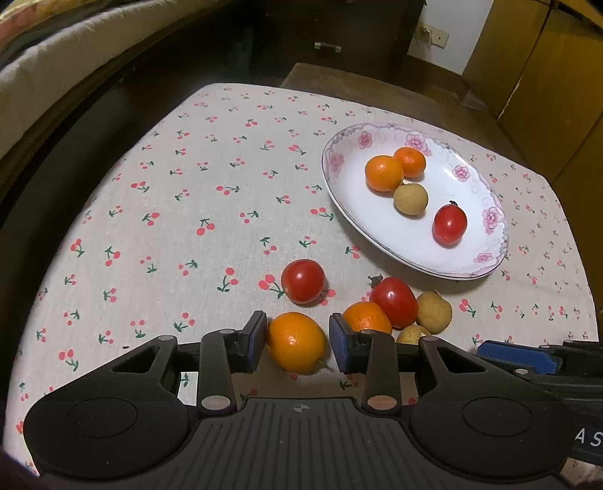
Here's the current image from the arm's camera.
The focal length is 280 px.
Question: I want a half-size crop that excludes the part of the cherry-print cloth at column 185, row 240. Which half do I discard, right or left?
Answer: left

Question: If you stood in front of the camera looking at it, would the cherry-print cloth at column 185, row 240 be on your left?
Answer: no

